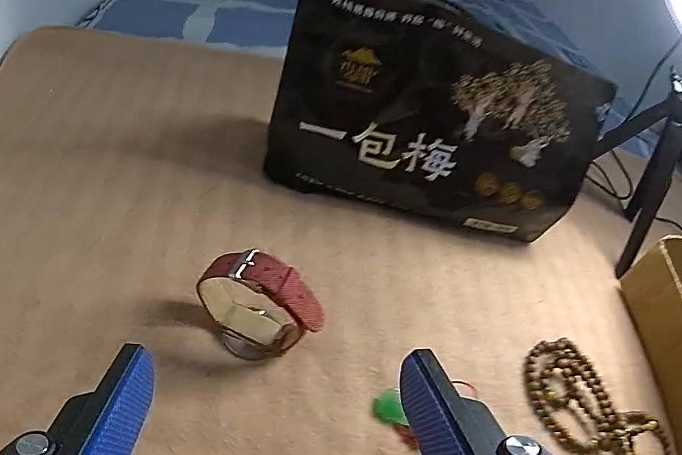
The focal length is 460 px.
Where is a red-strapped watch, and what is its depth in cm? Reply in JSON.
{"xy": [261, 302], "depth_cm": 21.0}
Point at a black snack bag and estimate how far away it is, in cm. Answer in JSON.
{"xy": [405, 104], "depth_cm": 27.8}
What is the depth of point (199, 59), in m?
0.414
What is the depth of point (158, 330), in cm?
23.2
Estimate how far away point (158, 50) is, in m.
0.412
